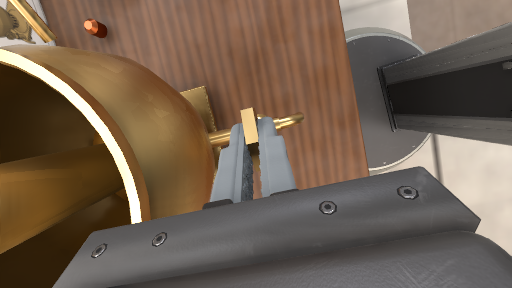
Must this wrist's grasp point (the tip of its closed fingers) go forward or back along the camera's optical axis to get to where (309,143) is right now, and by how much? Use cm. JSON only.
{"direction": "forward", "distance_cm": 18.0}

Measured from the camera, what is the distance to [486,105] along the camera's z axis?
0.399 metres

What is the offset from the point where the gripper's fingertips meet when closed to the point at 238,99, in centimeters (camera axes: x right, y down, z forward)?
(-2.7, -6.1, 17.7)

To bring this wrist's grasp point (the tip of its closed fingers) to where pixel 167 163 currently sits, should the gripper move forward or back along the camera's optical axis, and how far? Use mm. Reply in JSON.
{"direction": "back", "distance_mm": 20}

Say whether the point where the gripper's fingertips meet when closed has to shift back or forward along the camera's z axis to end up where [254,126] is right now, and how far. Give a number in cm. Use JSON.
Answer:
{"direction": "back", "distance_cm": 2.2}

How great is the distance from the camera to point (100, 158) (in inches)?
6.69

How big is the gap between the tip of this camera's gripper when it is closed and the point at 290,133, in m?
0.188

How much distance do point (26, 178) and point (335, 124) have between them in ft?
1.080

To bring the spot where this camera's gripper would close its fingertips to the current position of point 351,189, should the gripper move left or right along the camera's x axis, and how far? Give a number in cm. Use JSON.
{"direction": "right", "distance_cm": 2.8}

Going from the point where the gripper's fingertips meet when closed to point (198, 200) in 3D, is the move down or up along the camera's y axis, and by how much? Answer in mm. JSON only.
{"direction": "down", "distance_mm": 53}

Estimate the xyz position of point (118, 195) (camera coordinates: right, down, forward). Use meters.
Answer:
(-0.177, 0.066, 0.271)

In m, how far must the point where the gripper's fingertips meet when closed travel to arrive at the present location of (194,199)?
0.067

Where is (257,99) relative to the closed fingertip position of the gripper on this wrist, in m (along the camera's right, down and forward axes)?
(0.003, -0.061, 0.175)

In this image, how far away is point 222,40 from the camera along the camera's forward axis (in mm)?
317

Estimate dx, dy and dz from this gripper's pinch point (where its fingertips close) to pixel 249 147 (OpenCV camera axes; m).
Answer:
(-0.003, 0.011, -0.023)

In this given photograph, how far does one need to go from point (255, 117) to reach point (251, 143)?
0.021 meters

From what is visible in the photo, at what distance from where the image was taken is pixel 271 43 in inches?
12.31

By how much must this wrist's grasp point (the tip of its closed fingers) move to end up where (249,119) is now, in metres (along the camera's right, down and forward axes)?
(-0.003, -0.007, -0.020)

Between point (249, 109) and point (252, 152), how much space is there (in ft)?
0.091

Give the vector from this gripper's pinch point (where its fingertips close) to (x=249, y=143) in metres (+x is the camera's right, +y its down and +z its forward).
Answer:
(-0.003, 0.008, -0.025)
